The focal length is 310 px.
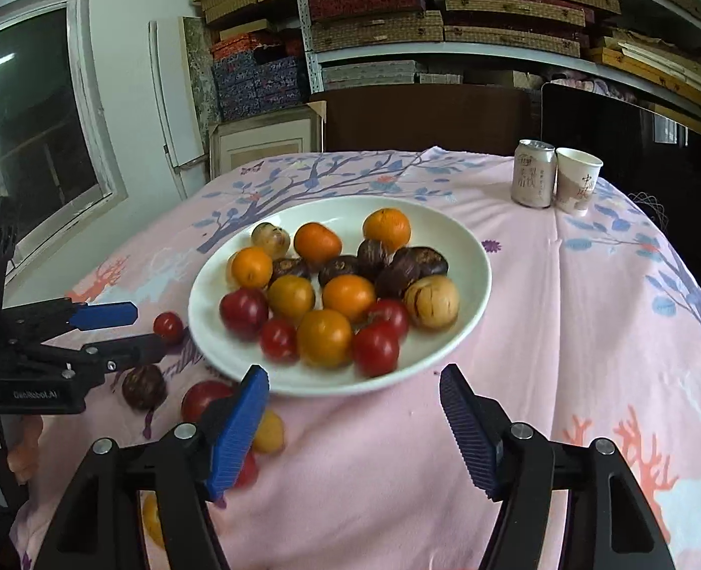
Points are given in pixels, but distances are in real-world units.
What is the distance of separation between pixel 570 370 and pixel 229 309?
251mm

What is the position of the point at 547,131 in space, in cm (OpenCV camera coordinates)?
(68.3, -54.0, 82.0)

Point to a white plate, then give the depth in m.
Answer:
(474,260), 0.244 m

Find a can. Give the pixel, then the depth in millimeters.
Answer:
(533, 181), 355 millimeters

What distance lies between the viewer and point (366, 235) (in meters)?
0.294

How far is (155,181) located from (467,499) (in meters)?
1.592

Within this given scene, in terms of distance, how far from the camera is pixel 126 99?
3.017ft

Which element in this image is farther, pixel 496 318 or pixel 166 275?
pixel 166 275

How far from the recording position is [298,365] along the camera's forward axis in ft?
0.685

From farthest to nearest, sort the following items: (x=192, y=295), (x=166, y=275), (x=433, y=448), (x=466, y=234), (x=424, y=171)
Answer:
(x=424, y=171) > (x=166, y=275) > (x=466, y=234) > (x=192, y=295) > (x=433, y=448)

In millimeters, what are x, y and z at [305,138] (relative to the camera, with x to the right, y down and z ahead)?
(-195, -626, 1208)

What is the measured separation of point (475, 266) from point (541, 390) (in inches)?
4.44

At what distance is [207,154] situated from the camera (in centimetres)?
143.4

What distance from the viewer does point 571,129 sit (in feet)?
2.526

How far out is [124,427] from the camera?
178 millimetres

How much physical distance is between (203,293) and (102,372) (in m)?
0.141

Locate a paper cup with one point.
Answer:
[577,181]

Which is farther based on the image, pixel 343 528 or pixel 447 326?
pixel 447 326

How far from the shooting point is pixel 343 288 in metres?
0.221

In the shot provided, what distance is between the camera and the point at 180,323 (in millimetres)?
251
